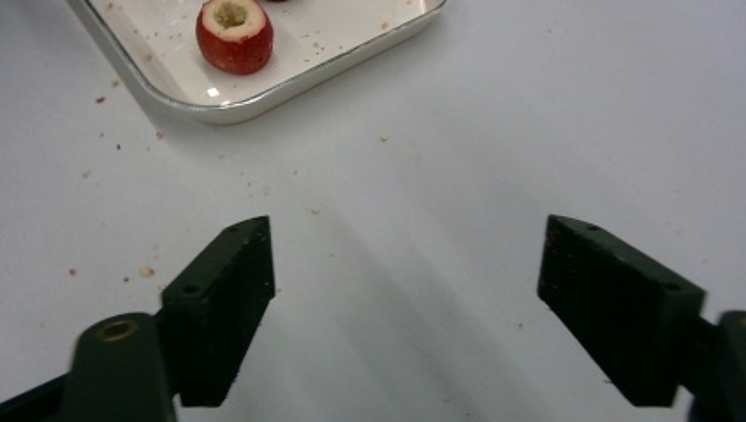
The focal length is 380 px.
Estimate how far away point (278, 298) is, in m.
0.132
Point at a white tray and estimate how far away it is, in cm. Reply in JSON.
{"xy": [333, 32], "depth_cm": 18.0}
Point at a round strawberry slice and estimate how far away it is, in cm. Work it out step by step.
Position in the image: (234, 25)
Edges: (197, 37), (273, 37)
Size in pixels = 273 − 197 = 76 px
True size ≈ 2.9 cm
Distance = focal length × true size ÷ size in pixels = 380 × 2.9 ÷ 76 = 14.5 cm
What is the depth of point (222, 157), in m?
0.150
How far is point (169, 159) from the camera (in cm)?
14.7
